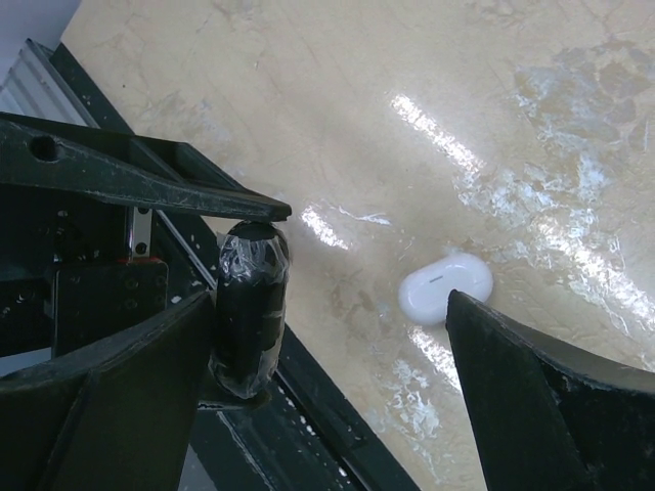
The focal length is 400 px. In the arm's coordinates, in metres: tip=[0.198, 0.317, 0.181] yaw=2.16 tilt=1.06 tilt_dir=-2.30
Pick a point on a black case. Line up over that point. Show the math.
Black case: pixel (250, 308)
Spot straight below the gripper: (417, 302)
Error right in the image: about -0.015 m
Error up in the image: about -0.003 m
Image right, in the arm's axes = (cos(yaw), sin(yaw)) = (cos(2.16), sin(2.16)) = (-0.556, 0.831)
Image up, in the arm's axes = (-sin(yaw), cos(yaw)) = (-0.831, -0.556)
Move = error right * image right + error up * image up = -0.015 * (-0.556, 0.831) + (-0.003) * (-0.831, -0.556) = (0.011, -0.011) m
Target = tip + move = (0.198, 0.317) + (0.011, -0.011) = (0.209, 0.306) m
Distance to move = sqrt(0.011^2 + (-0.011)^2) = 0.016 m
Lined up already (within 0.02 m)? 0.016 < 0.02, so yes
